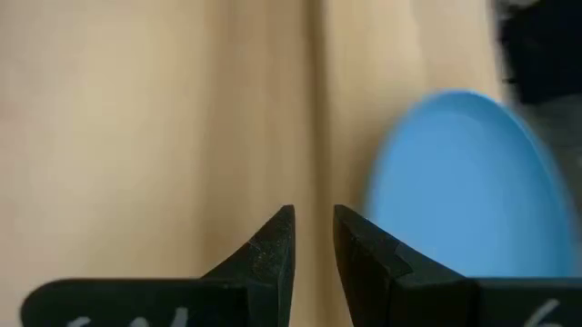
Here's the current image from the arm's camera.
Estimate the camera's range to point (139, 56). 0.185 m
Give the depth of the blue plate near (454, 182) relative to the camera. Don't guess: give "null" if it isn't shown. 0.205 m
